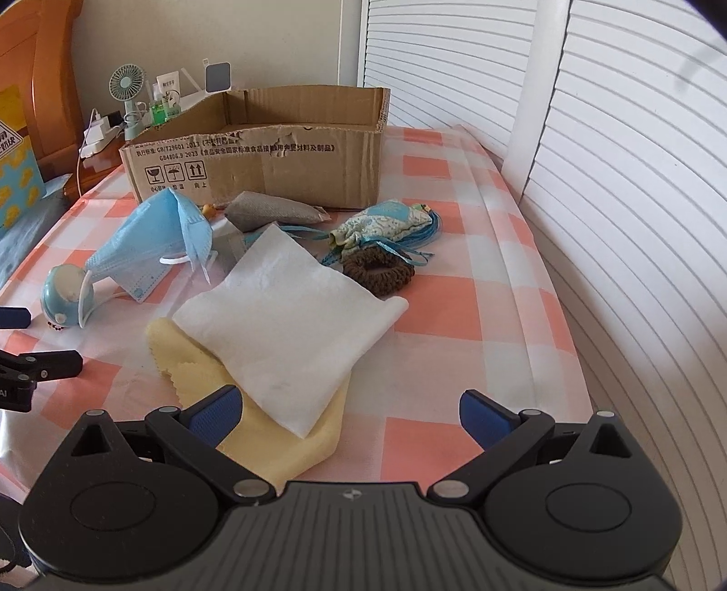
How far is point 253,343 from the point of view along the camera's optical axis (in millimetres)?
175

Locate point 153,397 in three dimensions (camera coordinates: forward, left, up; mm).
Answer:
(162, 114, -48)

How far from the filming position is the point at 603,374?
0.983 ft

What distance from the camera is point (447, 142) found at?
0.424m

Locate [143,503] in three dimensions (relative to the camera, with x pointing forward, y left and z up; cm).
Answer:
(4.8, 4.1, -3.7)

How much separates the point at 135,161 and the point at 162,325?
0.609 ft

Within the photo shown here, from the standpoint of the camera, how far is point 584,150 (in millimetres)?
263

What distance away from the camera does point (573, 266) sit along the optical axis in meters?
0.324

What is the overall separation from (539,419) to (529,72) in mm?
399

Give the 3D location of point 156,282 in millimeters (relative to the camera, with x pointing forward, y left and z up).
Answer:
(223, 150, 22)

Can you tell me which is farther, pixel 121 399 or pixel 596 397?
pixel 596 397

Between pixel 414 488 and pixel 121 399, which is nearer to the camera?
pixel 414 488

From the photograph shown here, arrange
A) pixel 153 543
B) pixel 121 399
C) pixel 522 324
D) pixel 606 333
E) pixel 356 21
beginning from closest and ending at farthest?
pixel 153 543
pixel 121 399
pixel 522 324
pixel 606 333
pixel 356 21

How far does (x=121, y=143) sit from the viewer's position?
62.2cm

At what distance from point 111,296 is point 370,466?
0.223m

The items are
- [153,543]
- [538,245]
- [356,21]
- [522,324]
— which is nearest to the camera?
[153,543]

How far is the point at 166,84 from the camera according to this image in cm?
54.2

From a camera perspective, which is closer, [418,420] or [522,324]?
[418,420]

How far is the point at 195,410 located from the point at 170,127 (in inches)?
14.05

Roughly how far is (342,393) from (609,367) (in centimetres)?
31.1

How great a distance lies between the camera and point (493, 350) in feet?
0.628

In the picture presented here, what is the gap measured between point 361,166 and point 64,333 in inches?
10.63

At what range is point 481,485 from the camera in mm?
61
